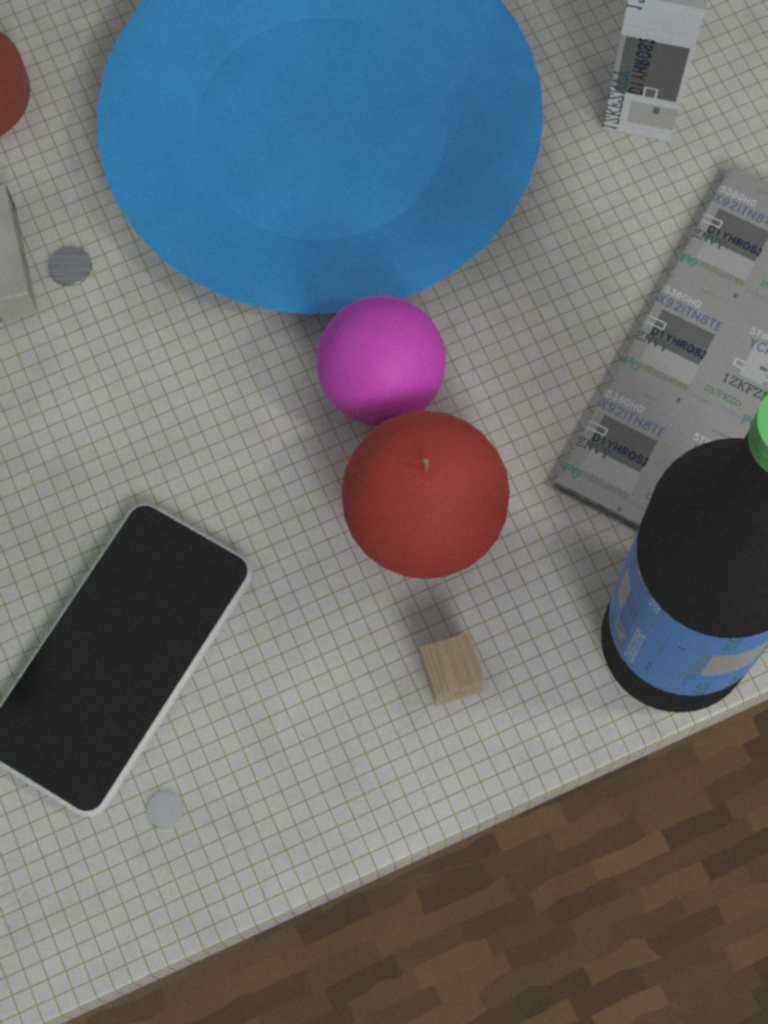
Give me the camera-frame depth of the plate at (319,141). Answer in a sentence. The depth is 38.3 in.
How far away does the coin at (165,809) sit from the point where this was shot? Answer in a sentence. The depth is 33.8 in.
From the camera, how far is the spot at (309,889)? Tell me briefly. Looks like 33.4 in.
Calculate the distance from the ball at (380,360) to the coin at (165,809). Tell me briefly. Just about 9.7 in.
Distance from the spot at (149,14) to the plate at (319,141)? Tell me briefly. Around 4.8 in, point to point.
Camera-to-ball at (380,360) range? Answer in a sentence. I'd estimate 34.1 in.
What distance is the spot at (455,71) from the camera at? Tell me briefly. Around 38.6 in.
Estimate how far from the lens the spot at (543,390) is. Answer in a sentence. It's roughly 36.5 in from the lens.
